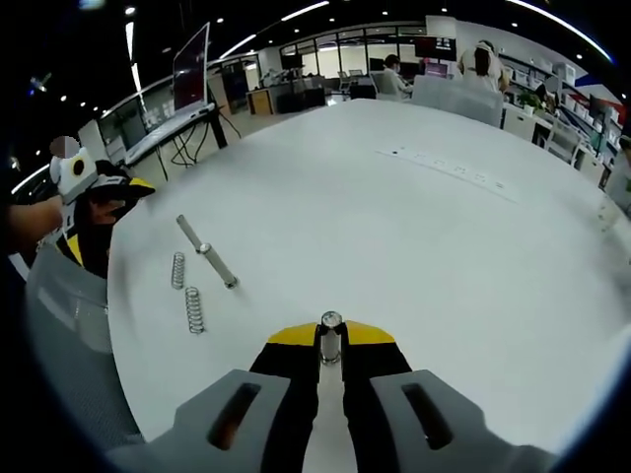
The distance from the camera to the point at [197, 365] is 14 cm.
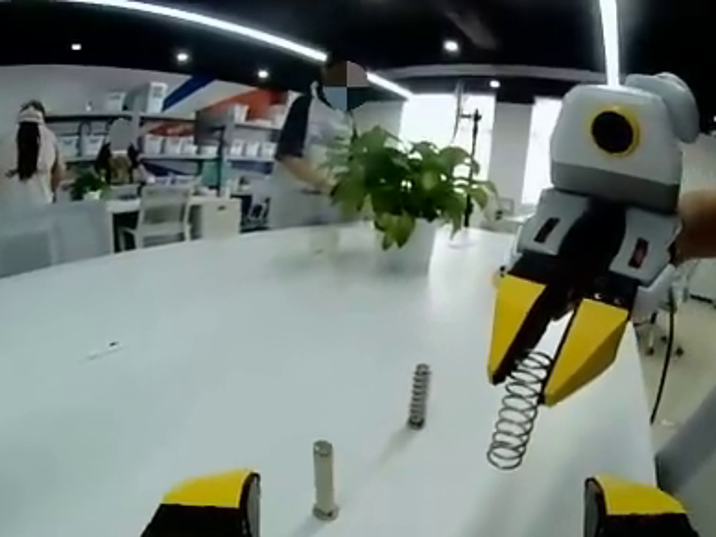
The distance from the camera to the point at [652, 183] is 16 cm.
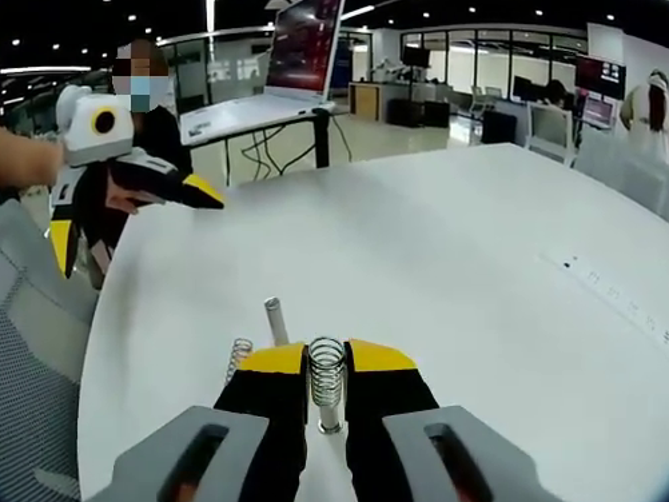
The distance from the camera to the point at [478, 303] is 27 cm.
